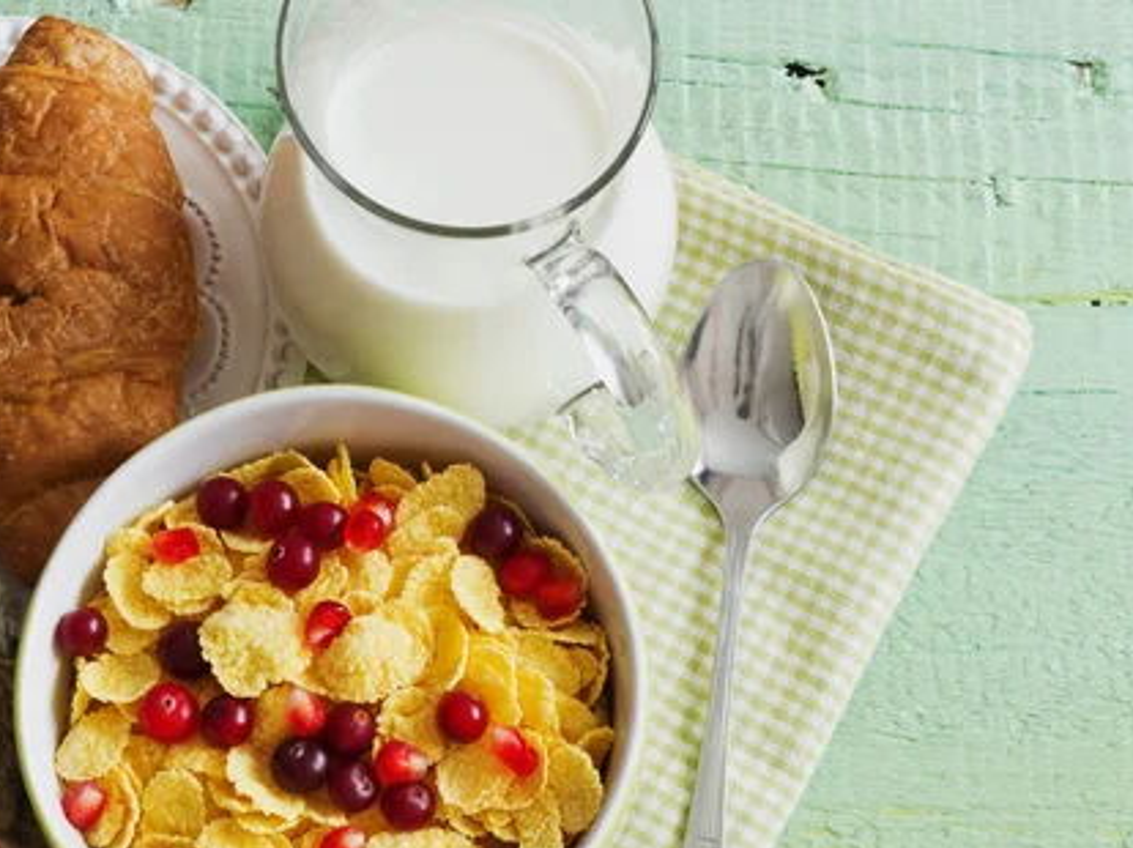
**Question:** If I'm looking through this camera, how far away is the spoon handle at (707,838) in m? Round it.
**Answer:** That's 0.68 m.

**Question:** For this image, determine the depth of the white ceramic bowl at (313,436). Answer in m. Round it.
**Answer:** Looks like 0.65 m.

